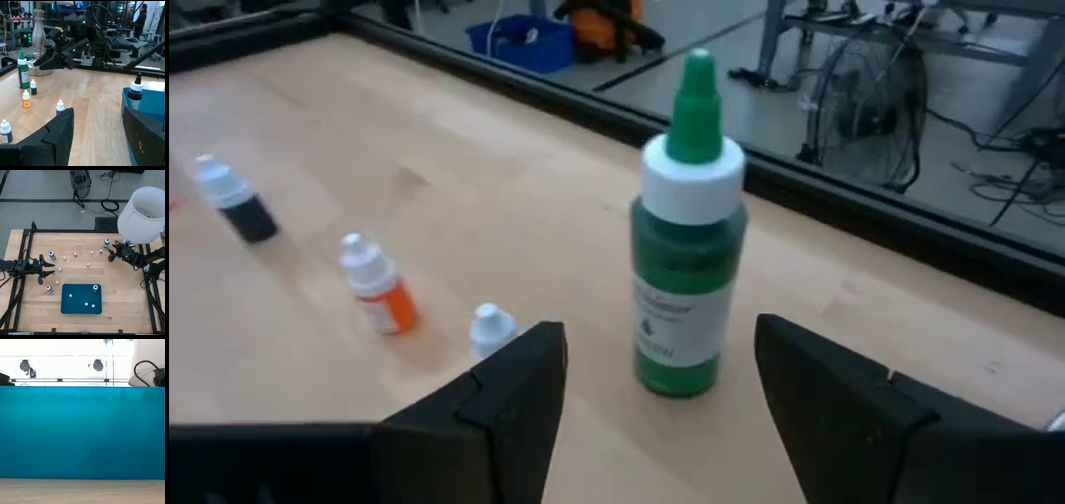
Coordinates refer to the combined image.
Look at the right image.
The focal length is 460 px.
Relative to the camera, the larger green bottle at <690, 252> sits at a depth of 128 mm.
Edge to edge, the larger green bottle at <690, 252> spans 34 mm.
